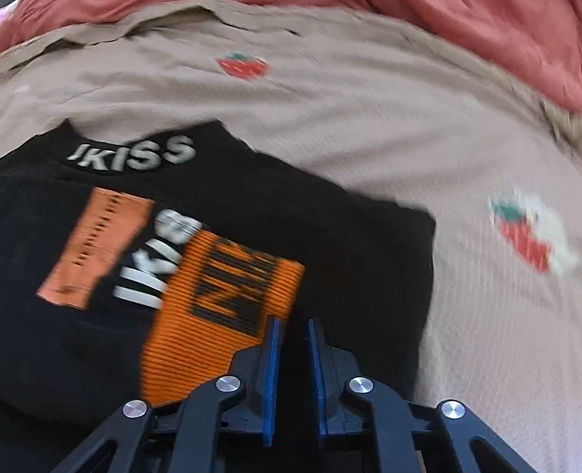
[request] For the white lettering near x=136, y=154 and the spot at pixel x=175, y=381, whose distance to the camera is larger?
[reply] the white lettering near x=136, y=154
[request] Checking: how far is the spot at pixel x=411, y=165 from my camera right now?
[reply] 203 millimeters
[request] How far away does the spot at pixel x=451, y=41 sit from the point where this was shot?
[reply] 327 millimeters
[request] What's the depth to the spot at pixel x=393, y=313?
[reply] 122 millimeters
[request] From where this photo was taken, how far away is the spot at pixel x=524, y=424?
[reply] 103 millimeters
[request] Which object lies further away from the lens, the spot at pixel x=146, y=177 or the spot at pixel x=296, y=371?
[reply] the spot at pixel x=146, y=177
